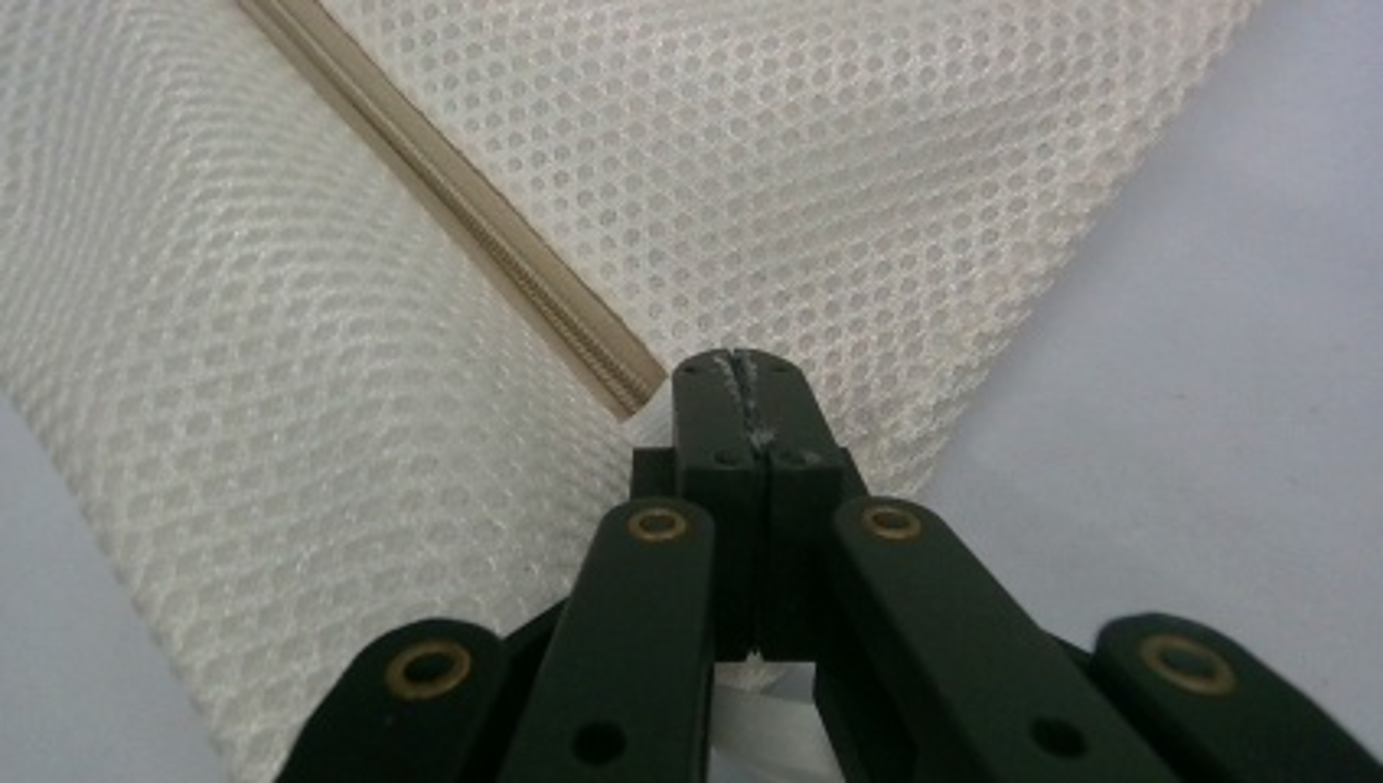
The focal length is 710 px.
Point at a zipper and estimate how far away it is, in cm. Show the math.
Pixel: (441, 181)
Opposite edges: (433, 210), (477, 170)
Size in the image = sqrt((477 - 433)**2 + (210 - 170)**2) = 59 px
Physical size ~ 1.1 cm
Depth = focal length * physical size / size in the image = 710 * 1.1 / 59 = 13.2 cm
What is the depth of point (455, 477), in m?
0.099
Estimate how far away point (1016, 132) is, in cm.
11.4
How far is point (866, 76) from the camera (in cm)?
12.8
